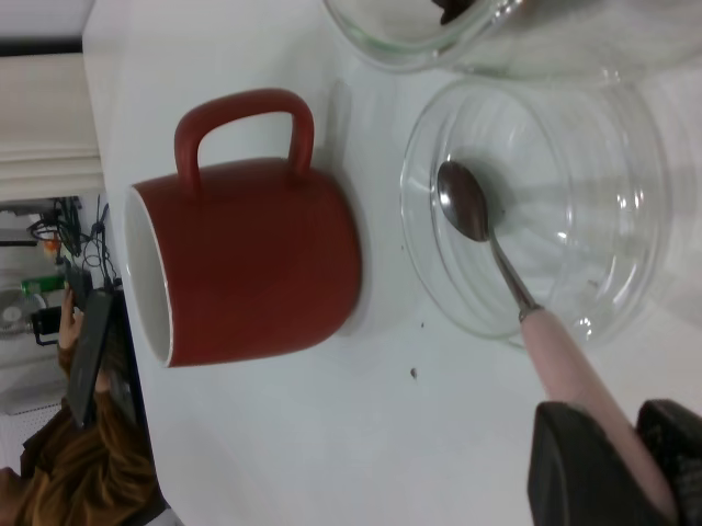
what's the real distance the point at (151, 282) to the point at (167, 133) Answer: About 10.7 inches.
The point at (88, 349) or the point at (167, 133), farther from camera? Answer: The point at (88, 349).
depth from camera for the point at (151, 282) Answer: About 12.4 inches.
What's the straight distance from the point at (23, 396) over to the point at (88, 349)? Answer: About 64.9 inches.
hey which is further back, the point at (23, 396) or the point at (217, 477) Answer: The point at (23, 396).
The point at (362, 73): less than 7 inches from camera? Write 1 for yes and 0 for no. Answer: 0
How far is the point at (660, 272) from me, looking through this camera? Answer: About 6.7 inches.
